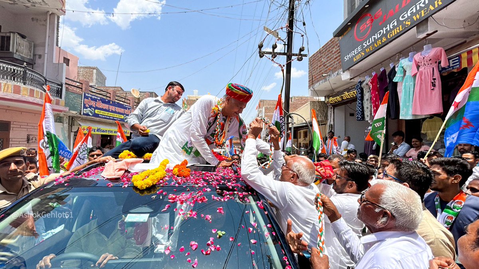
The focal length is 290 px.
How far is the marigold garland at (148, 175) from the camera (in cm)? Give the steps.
Endpoints: (131, 182), (169, 163)
Real span ≈ 31.2 cm
Span in pixels = √((169 − 131)² + (182 − 163)²) = 42 px
Distance from the camera = focal length × real span ÷ span in pixels = 290 × 31.2 ÷ 42 = 215.4 cm
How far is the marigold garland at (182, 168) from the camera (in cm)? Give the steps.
Endpoints: (172, 170), (190, 170)
Real span ≈ 15.1 cm
Span in pixels = 190 − 172 = 18 px
Distance from the camera = focal length × real span ÷ span in pixels = 290 × 15.1 ÷ 18 = 243.3 cm
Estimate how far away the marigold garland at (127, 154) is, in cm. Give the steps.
Endpoints: (118, 157), (136, 156)
Real span ≈ 19.7 cm
Span in pixels = √((136 − 118)² + (157 − 156)²) = 18 px
Distance from the camera = focal length × real span ÷ span in pixels = 290 × 19.7 ÷ 18 = 317.4 cm
